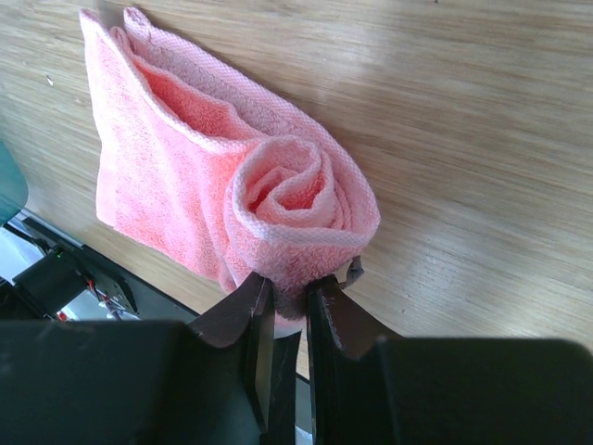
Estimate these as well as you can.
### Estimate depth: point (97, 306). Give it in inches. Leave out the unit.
21.5

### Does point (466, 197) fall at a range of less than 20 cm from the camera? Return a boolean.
true

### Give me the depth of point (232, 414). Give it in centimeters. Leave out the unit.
6.0

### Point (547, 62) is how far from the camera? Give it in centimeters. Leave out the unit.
8.8

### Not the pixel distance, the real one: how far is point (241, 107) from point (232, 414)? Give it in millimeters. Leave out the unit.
118

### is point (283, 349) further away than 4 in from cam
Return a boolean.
true

